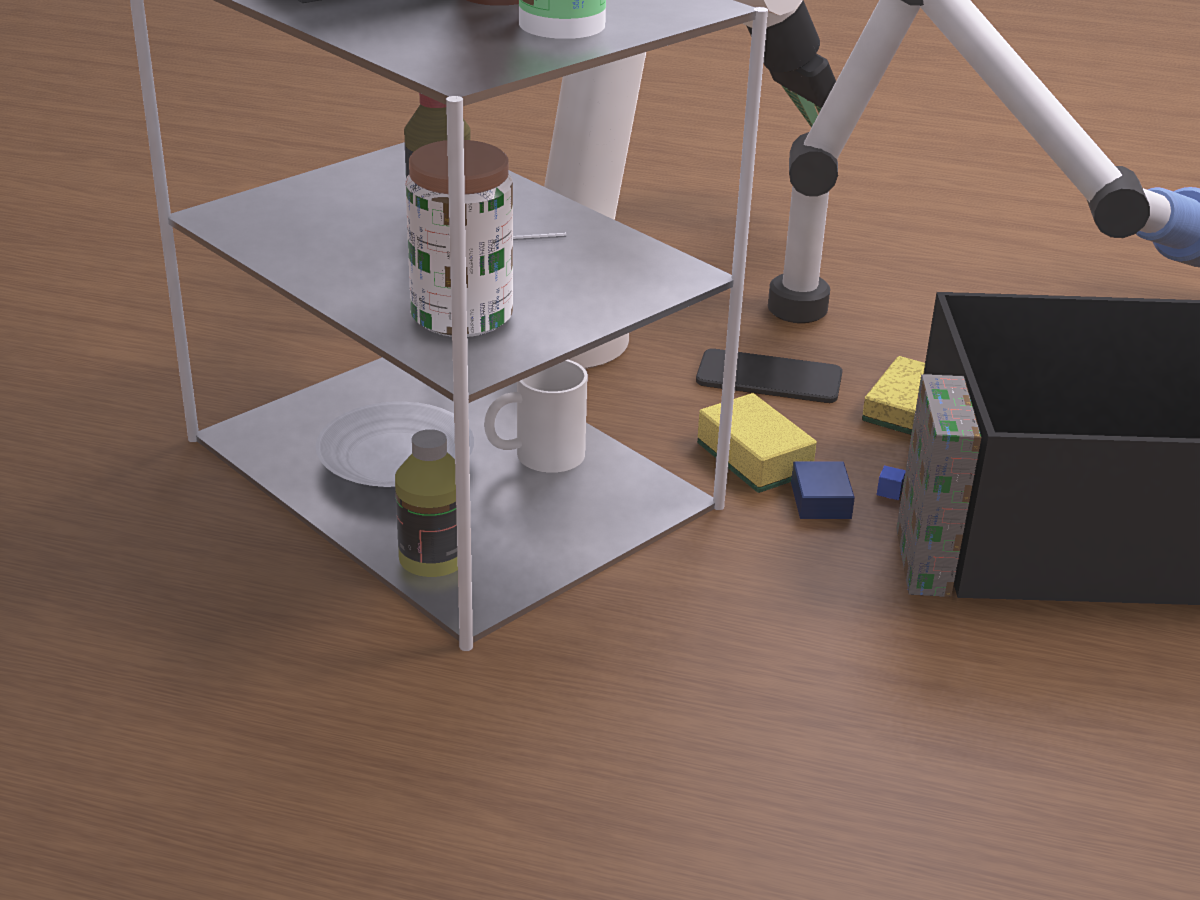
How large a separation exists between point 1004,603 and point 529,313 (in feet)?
1.617

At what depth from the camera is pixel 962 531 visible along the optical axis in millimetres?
1372

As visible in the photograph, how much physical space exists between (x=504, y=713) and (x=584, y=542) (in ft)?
0.758

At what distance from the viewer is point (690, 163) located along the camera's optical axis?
2.217 m

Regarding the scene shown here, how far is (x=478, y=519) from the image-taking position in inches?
58.19

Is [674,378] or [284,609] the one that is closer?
[284,609]

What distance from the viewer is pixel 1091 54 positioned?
265.6 centimetres

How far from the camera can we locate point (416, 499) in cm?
135.9

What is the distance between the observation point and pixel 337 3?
123.8 cm

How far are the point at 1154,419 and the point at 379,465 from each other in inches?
30.60

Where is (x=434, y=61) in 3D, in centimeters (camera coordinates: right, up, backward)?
(-11.8, 27.7, -113.5)

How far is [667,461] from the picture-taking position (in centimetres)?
158.2

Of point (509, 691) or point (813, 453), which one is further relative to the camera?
point (813, 453)

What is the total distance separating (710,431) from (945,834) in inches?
20.82

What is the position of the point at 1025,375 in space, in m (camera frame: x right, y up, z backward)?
(0.422, 0.074, -1.579)

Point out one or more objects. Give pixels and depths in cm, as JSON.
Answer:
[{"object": "cube", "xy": [891, 482], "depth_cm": 152.9}, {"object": "box", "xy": [937, 484], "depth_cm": 134.7}]

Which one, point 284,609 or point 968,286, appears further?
point 968,286

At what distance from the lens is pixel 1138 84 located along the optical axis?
2.540 metres
